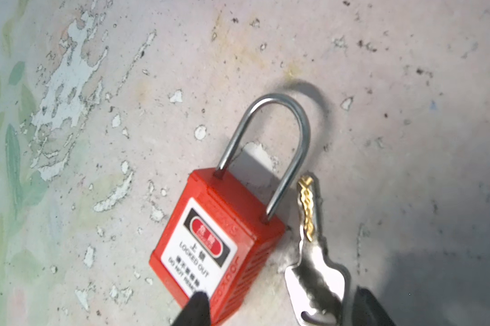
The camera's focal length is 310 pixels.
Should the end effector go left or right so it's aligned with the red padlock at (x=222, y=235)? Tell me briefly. Hmm, left.
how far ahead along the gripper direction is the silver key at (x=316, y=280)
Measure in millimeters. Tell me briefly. Roughly 17mm.
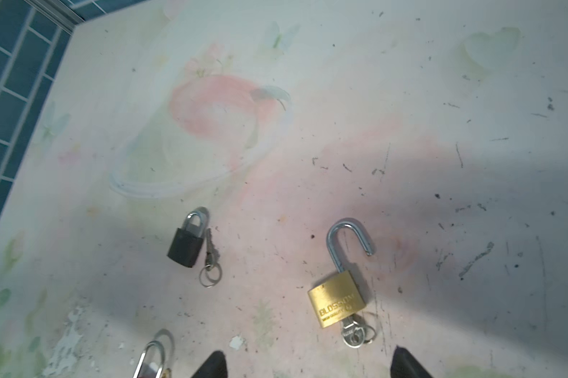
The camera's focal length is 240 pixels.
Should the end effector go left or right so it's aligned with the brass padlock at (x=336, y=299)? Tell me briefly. Hmm, right.
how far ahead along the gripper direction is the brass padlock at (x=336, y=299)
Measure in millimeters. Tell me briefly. Roughly 69mm.
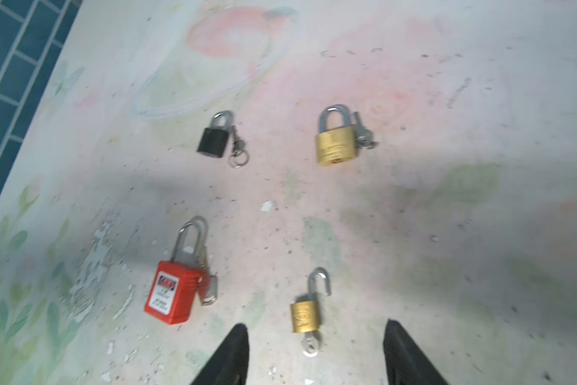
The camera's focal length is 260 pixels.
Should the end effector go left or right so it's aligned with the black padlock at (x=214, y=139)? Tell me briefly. Hmm, left.
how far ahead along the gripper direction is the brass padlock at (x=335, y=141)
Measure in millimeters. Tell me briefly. Roughly 157mm.
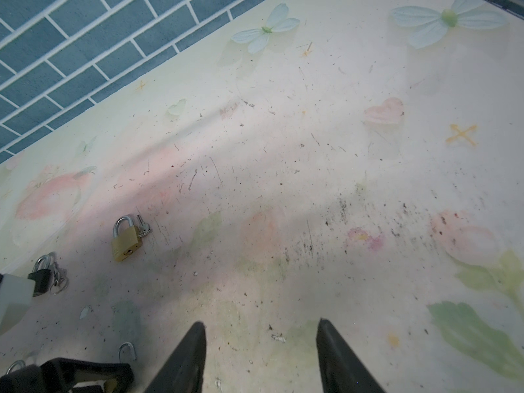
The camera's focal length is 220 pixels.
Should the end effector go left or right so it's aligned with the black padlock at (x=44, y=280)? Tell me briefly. Hmm, left.
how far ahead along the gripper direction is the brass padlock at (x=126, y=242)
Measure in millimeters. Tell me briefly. Roughly 156mm.
